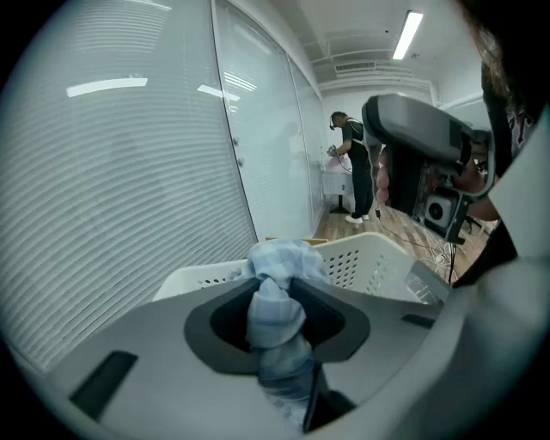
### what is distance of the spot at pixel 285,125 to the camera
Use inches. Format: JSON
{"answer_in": 36.8}

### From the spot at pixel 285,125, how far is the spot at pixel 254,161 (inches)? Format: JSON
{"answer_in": 22.6}

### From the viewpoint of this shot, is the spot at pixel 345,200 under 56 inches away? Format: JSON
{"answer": false}

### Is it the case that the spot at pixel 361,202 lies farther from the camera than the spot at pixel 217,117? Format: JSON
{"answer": true}

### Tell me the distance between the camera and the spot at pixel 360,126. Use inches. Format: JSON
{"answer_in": 51.5}

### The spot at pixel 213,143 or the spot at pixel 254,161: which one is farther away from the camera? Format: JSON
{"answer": "spot at pixel 254,161"}

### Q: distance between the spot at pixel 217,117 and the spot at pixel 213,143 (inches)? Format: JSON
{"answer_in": 4.9}

